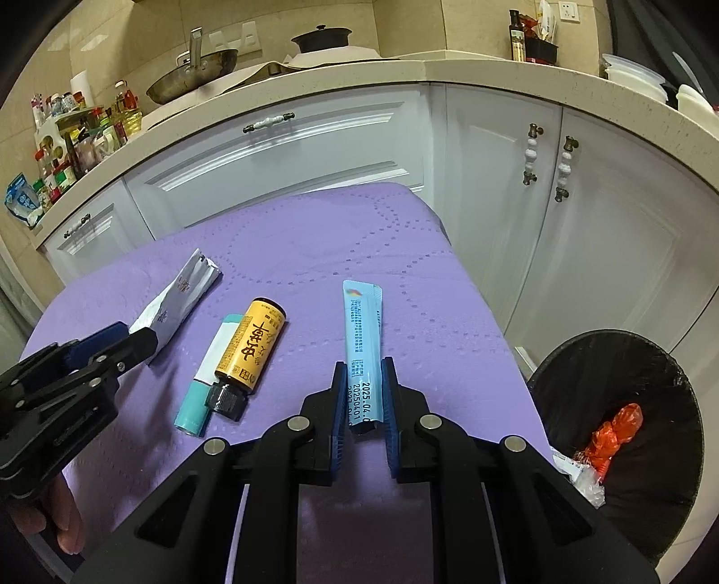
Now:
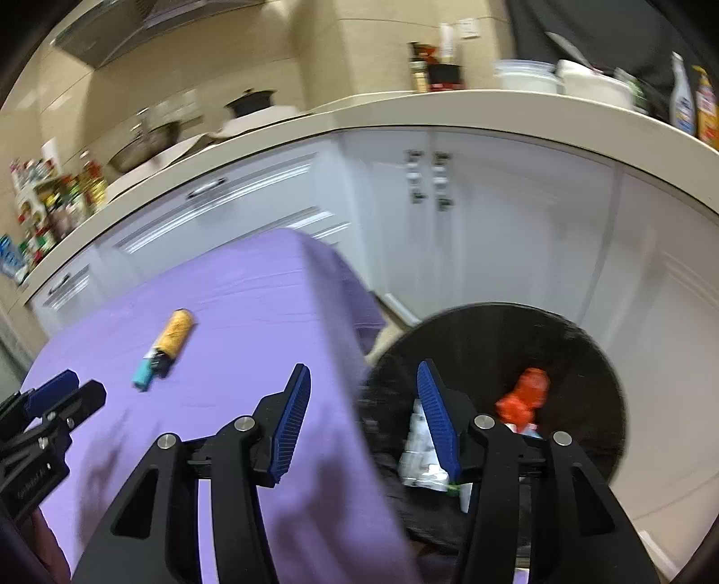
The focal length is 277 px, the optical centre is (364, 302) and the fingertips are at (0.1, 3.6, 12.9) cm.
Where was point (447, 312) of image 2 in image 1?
[586, 335]
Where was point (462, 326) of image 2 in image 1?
[593, 351]
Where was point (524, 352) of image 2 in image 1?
[630, 386]
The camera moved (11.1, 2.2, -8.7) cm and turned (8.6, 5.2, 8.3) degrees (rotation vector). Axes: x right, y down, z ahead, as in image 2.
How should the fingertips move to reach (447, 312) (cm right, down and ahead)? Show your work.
In image 1: (586, 335)
Lens distortion: too large to triangulate
Depth by eye ≈ 30.9 cm
Right of the camera ≈ 9.6 cm
Down from the camera ≈ 1.2 cm
Offset = (right, down, depth) - fingertips = (9.6, 1.2, 30.9) - (0.1, 3.6, 12.9) = (9.5, -2.4, 18.0) cm
Between the fingers? no
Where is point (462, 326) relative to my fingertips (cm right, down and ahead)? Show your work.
In image 1: (593, 351)
Lens distortion: too large to triangulate
Depth by eye ≈ 31.2 cm
Right of the camera ≈ 11.6 cm
Down from the camera ≈ 2.8 cm
Offset = (right, down, depth) - fingertips = (11.6, 2.8, 31.2) - (0.1, 3.6, 12.9) = (11.5, -0.8, 18.3) cm
Between the fingers? no
